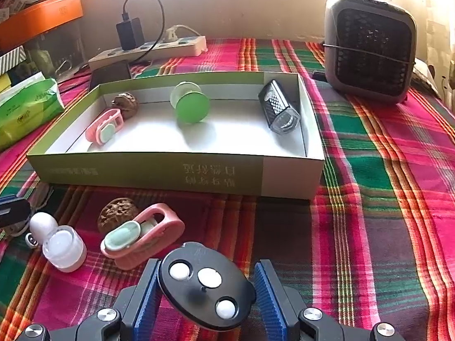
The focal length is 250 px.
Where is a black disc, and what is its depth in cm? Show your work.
Pixel: (206, 286)
Edges: (169, 252), (243, 321)
Span in the image = √((243 - 169)² + (321 - 252)²) = 101 px
Real span ≈ 4.4 cm
Distance from the camera = focal length × real span / span in the image = 250 × 4.4 / 101 = 10.9 cm
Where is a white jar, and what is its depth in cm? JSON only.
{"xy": [64, 249], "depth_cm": 13.9}
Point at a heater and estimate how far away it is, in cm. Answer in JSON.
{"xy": [369, 49], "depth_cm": 20.8}
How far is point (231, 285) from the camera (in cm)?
10.7
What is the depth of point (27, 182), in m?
0.22
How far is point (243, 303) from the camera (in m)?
0.10
